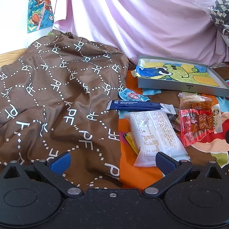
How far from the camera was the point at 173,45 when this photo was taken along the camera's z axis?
0.530 m

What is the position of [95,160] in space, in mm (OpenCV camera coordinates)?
(-29, 70, 193)

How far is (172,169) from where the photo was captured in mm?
96

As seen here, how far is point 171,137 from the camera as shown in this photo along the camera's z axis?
0.754 feet

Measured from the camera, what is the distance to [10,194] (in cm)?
4.2

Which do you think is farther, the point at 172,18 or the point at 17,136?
the point at 172,18

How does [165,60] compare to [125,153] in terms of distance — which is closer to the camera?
[125,153]

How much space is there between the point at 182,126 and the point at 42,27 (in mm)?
861

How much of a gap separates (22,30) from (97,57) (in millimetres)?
677

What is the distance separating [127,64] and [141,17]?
1.024 ft

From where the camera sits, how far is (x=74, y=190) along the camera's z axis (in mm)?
58

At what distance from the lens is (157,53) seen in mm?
561

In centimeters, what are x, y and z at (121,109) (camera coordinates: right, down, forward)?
(1.8, -1.3, 33.0)

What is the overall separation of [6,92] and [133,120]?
0.903 feet

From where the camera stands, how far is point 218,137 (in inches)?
10.55

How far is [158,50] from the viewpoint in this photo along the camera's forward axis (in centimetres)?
54.7

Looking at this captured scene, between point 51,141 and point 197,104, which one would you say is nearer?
point 51,141
